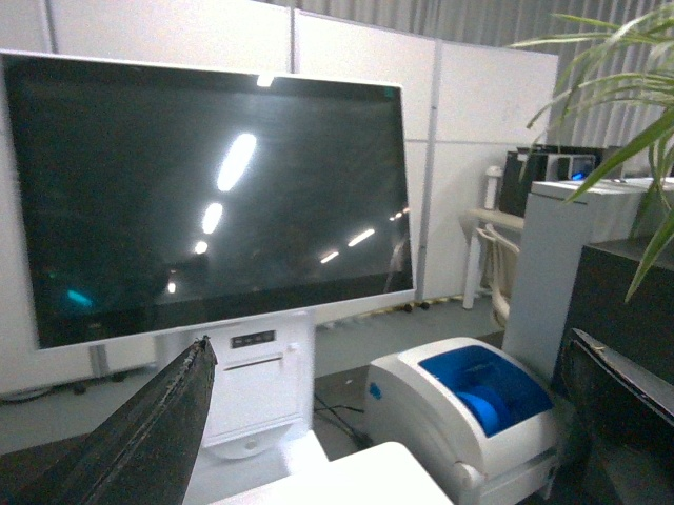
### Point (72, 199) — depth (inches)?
12.1 in

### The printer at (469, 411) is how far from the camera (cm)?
55.0 cm

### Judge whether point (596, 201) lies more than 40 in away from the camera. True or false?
false

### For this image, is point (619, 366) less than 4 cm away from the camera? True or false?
false

